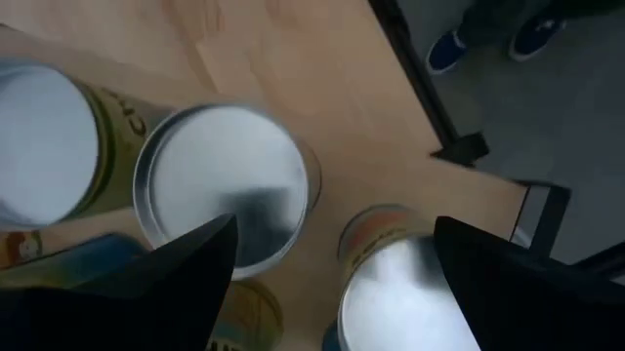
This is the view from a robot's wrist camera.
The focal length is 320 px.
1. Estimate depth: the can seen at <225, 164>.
12.0 centimeters
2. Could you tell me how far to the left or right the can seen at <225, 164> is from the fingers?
Left 4.4 centimeters
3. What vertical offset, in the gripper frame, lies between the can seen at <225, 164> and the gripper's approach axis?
Up 1.9 centimeters
